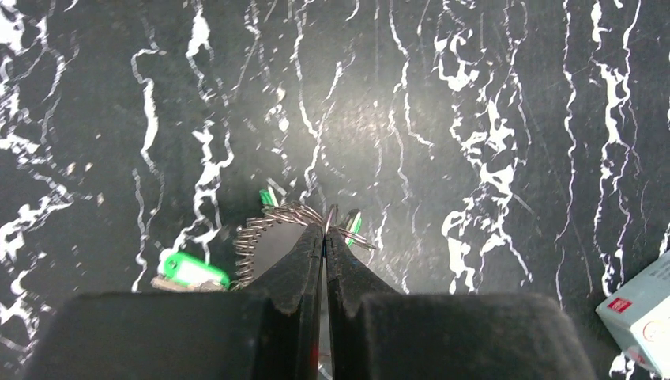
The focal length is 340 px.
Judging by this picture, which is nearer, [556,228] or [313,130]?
[313,130]

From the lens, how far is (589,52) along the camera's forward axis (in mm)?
264

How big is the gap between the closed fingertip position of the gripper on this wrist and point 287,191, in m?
0.106

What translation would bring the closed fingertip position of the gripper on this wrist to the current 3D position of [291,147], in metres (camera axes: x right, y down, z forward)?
(-0.025, -0.051, 0.099)

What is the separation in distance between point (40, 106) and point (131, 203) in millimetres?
88

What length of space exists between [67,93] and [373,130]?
213 millimetres

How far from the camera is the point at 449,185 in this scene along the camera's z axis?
0.859 feet

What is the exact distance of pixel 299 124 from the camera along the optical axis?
0.247 m

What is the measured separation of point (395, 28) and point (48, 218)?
0.281 meters

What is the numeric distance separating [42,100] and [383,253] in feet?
0.861

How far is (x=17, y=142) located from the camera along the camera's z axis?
0.754ft

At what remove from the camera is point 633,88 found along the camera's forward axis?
0.270 m

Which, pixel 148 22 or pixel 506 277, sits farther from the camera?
pixel 506 277

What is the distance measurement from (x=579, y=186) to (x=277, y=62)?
256 millimetres

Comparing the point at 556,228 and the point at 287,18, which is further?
the point at 556,228

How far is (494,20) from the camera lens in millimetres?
254

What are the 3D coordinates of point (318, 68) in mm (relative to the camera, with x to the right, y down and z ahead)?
(-8, -89, 245)

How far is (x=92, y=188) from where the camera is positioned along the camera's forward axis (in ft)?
0.778

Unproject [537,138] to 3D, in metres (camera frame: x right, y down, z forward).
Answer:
(0.164, -0.043, 0.266)

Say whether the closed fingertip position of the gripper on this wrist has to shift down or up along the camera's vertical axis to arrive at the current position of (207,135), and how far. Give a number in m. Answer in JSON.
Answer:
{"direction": "up", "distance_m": 0.058}

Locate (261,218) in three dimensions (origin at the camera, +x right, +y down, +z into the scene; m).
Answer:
(-0.049, 0.018, 0.247)

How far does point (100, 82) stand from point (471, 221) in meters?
0.287

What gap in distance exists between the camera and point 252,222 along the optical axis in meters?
0.245

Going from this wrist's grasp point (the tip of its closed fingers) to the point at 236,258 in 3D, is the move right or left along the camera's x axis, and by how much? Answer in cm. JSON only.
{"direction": "left", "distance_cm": 6.5}

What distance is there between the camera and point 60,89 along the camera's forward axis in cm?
23.0
